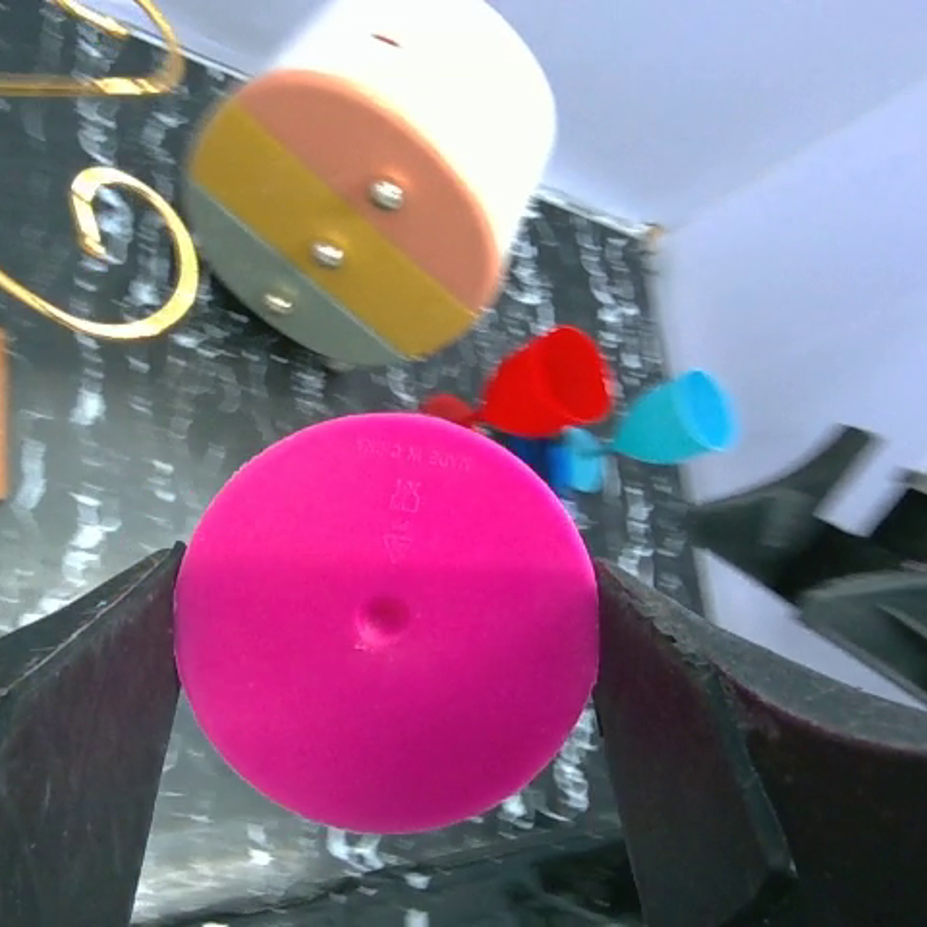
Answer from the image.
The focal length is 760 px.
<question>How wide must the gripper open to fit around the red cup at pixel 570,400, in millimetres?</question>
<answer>73</answer>
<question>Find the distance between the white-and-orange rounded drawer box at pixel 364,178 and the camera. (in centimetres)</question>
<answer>48.6</answer>
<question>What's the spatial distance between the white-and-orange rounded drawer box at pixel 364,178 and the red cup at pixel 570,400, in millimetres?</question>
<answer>272</answer>
